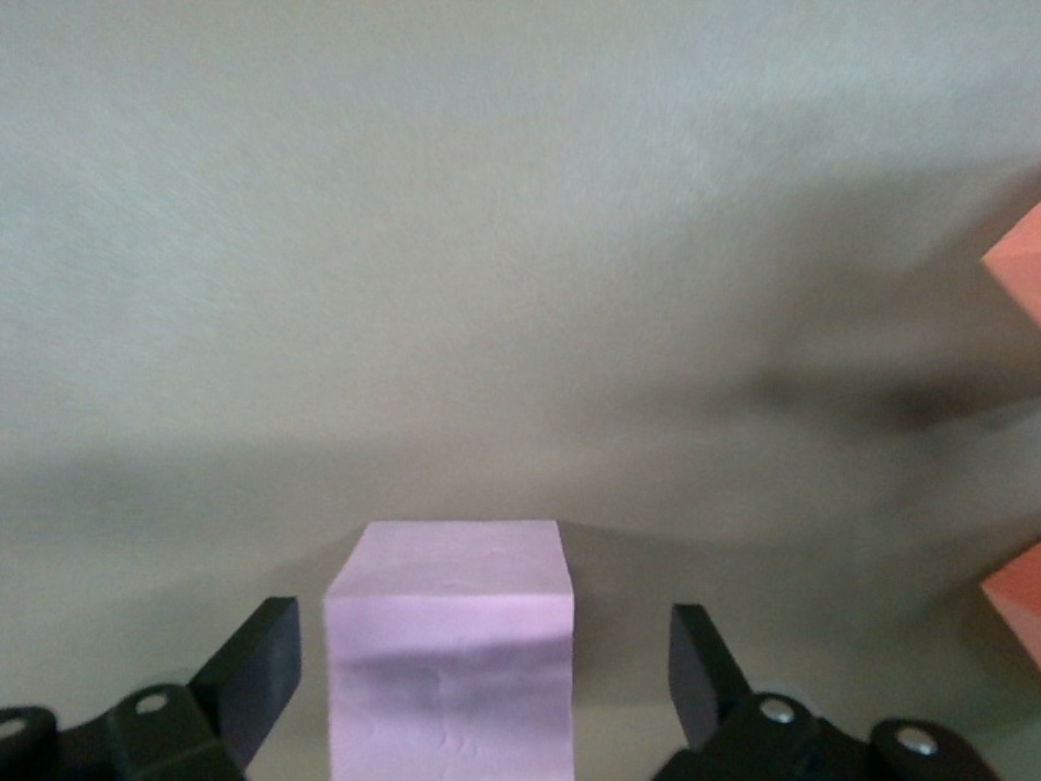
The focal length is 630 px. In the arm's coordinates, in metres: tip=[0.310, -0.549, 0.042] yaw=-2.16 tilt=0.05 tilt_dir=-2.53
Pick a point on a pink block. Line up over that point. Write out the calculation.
Pink block: at (449, 614)
Where the gripper would land: (486, 635)
Offset right in the image: about -0.008 m
Offset up in the image: about 0.009 m
Image right, in the arm's axes = (cos(yaw), sin(yaw)) = (cos(-2.16), sin(-2.16)) = (-0.556, -0.831)
Image up, in the arm's axes = (-sin(yaw), cos(yaw)) = (0.831, -0.556)
Move = offset right * image right + offset up * image up = -0.008 * (-0.556, -0.831) + 0.009 * (0.831, -0.556) = (0.012, 0.002) m
Goal = tip + move = (0.310, -0.549) + (0.012, 0.002) = (0.322, -0.547) m
Length of the move = sqrt(0.012^2 + 0.002^2) = 0.012 m
Lined up before moving (within 0.02 m)? 0.012 < 0.02, so yes
